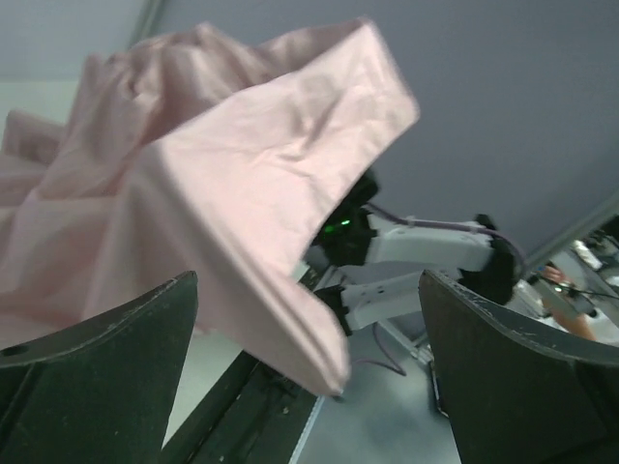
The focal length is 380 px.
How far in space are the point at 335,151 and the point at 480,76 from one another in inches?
21.21

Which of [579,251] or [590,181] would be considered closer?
[590,181]

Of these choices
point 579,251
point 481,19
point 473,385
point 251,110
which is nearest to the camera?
point 473,385

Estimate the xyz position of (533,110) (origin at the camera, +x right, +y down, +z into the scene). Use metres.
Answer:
(0.415, -0.227, 0.703)

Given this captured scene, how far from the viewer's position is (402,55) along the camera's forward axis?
749mm

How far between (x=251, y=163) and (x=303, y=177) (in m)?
0.048

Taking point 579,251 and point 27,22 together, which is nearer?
point 27,22

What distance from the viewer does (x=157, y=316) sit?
0.109m

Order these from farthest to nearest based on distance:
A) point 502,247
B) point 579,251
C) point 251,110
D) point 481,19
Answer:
1. point 579,251
2. point 481,19
3. point 502,247
4. point 251,110

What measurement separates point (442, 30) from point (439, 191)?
0.313 meters

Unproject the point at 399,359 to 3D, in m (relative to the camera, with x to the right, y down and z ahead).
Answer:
(0.203, 0.297, 0.875)

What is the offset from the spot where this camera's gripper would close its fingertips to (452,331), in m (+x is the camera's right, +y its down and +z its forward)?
(0.044, 0.012, -0.036)

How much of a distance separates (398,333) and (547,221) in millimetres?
421

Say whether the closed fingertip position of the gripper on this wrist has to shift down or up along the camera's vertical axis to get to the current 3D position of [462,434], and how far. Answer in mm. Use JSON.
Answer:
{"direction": "down", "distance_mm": 40}

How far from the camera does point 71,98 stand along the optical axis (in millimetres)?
820

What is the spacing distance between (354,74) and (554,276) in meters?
0.842

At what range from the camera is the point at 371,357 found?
0.819m

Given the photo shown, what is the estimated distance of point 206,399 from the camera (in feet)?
1.771

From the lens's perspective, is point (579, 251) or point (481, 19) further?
point (579, 251)

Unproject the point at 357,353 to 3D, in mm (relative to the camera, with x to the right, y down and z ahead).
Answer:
(95, 259, 800)

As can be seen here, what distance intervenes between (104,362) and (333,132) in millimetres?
281

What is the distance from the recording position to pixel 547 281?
92.3 cm

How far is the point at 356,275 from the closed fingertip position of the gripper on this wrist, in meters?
0.836

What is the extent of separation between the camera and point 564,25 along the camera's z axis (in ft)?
2.136

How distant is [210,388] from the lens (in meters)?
0.555

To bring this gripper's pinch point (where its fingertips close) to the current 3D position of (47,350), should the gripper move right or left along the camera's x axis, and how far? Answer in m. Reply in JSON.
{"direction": "left", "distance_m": 0.052}

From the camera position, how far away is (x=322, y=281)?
0.909m
